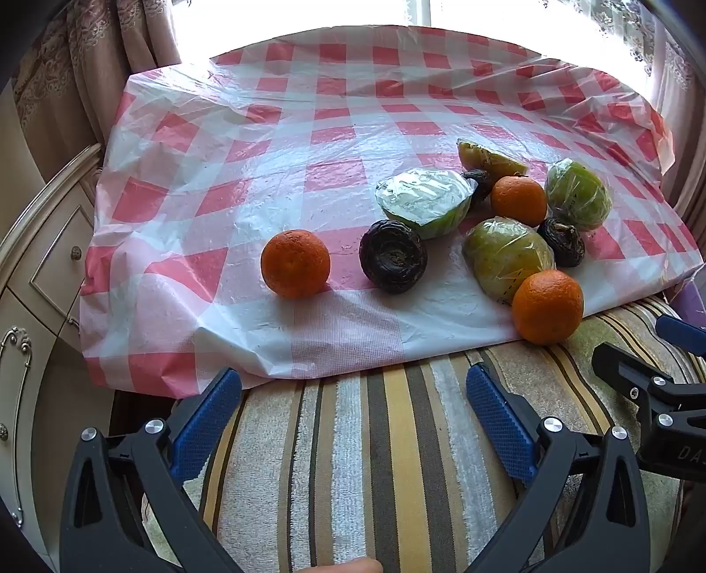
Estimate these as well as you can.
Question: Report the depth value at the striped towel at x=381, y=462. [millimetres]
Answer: Around 95 millimetres

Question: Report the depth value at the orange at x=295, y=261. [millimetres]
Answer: Around 136 millimetres

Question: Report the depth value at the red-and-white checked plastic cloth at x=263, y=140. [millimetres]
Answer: Around 327 millimetres

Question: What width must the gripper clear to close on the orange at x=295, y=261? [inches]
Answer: Around 1.5 inches

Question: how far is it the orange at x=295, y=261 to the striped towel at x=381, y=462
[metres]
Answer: Around 0.103 metres

